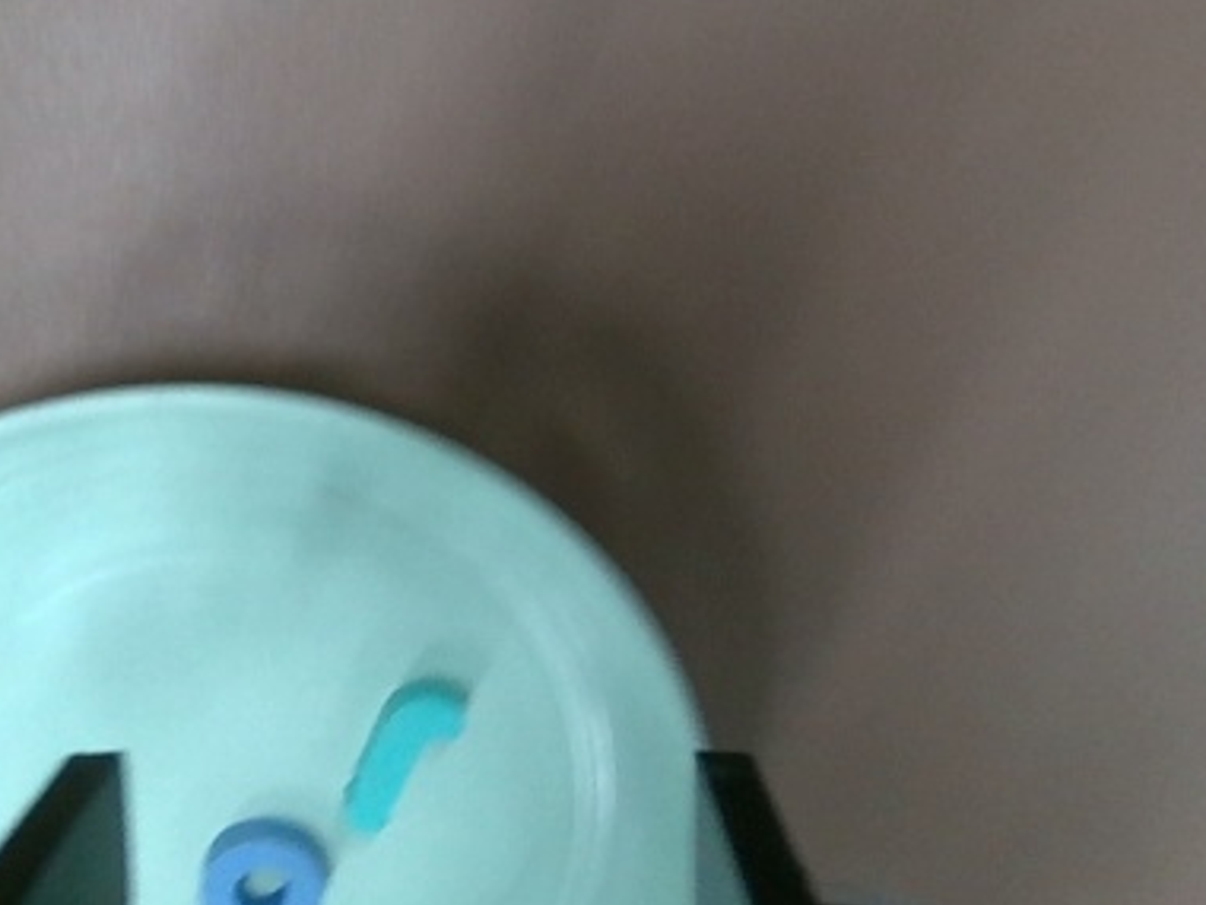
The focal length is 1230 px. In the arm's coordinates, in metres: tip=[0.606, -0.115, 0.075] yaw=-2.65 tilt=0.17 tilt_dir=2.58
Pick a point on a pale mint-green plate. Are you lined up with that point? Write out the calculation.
Pale mint-green plate: pixel (201, 582)
Going straight down, the gripper lands at: (401, 568)
Gap right in the image ≈ -0.039 m
Gap up in the image ≈ -0.002 m
Image right, in the arm's axes = (cos(yaw), sin(yaw)) = (cos(-2.65), sin(-2.65)) = (-0.882, -0.472)
Image up, in the arm's axes = (-sin(yaw), cos(yaw)) = (0.472, -0.882)
Move = gap right × image right + gap up × image up = -0.039 × (-0.882, -0.472) + (-0.002) × (0.472, -0.882) = (0.033, 0.020) m
New position = tip + move = (0.606, -0.115) + (0.033, 0.020) = (0.639, -0.095) m
Distance to move = √(0.033² + 0.020²) = 0.039 m
Lined up (within 0.02 m)? 0.039 ≥ 0.02, so no
